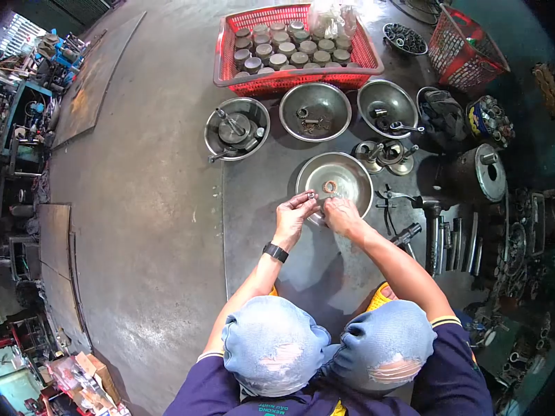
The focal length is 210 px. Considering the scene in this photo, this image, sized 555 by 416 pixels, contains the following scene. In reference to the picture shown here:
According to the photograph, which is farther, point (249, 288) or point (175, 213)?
point (175, 213)

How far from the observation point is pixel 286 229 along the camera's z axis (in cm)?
43.3

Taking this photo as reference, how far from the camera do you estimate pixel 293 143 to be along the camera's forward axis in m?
0.60

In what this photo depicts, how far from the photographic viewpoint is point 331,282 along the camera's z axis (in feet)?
1.86

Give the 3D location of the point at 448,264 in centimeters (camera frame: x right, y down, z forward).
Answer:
(55.0, 17.8, 50.1)

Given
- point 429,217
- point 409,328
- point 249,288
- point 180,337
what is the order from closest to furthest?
point 409,328
point 249,288
point 429,217
point 180,337

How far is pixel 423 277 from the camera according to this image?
28.6 centimetres

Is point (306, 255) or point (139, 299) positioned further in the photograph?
point (139, 299)

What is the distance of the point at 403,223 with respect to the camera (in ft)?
1.78

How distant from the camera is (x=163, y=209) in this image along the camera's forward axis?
0.65 metres

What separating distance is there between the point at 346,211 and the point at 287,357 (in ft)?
1.19

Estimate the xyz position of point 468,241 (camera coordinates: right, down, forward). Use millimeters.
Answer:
(668, 116, 510)

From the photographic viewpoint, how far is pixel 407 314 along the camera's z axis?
7.74 inches

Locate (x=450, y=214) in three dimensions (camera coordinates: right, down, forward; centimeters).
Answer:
(56.4, 2.0, 52.2)

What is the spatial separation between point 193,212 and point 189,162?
16.4cm

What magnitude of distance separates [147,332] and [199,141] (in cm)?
77.4

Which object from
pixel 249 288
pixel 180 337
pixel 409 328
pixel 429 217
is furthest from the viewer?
pixel 180 337

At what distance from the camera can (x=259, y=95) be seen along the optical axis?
62.0 centimetres

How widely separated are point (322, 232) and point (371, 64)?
528mm

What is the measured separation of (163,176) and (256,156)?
1.099 feet

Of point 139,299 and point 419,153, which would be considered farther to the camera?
point 139,299

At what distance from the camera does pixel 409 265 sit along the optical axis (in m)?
0.32

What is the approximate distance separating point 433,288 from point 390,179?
14.45 inches
